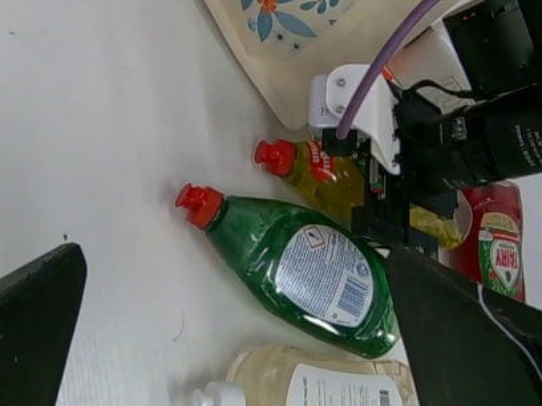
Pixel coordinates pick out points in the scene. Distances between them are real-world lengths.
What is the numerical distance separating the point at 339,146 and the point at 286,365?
0.156 metres

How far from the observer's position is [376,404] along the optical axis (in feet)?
1.294

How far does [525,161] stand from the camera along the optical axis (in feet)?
1.095

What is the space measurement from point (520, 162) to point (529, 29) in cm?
8.2

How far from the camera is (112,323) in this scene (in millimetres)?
345

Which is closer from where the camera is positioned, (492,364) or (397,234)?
(492,364)

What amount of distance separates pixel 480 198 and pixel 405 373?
20.5cm

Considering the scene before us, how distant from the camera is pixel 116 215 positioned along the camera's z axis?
364 millimetres

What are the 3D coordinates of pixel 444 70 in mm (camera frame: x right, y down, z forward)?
(175, -134, 530)

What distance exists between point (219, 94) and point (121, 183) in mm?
121

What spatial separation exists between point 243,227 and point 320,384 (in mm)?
124

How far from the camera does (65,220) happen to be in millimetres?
343

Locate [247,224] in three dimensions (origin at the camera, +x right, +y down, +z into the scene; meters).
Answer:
(-0.017, 0.016, 0.376)

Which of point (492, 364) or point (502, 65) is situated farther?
point (502, 65)

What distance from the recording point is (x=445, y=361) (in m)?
0.112

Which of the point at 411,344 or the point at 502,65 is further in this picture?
the point at 502,65

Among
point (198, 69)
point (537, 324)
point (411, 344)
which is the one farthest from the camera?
point (198, 69)

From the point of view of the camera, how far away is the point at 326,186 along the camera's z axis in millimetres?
434

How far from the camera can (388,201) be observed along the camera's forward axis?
0.379 metres

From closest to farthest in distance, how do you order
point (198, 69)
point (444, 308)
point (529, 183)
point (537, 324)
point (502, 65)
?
point (537, 324)
point (444, 308)
point (502, 65)
point (198, 69)
point (529, 183)

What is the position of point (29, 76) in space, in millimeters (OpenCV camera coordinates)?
(-169, -89, 352)

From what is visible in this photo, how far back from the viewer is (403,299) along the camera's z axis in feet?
0.468

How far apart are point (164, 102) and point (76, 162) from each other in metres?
0.088
